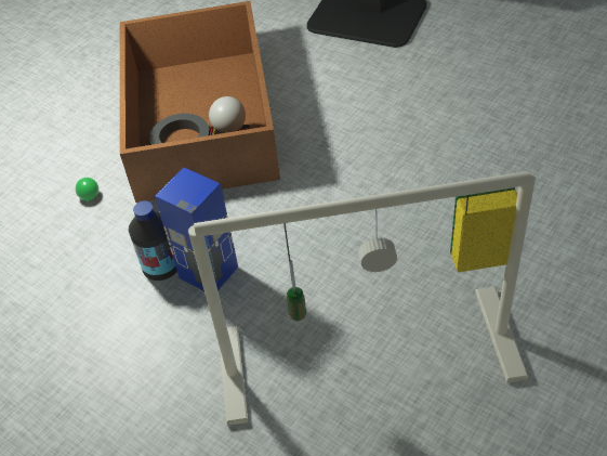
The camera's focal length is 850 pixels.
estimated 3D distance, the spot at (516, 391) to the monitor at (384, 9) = 3 feet
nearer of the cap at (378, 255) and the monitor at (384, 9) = the cap
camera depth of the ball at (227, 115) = 5 feet
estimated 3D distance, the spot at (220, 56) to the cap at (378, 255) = 3 feet
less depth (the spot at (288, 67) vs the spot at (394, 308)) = the spot at (394, 308)
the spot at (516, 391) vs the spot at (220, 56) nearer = the spot at (516, 391)
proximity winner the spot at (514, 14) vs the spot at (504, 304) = the spot at (504, 304)
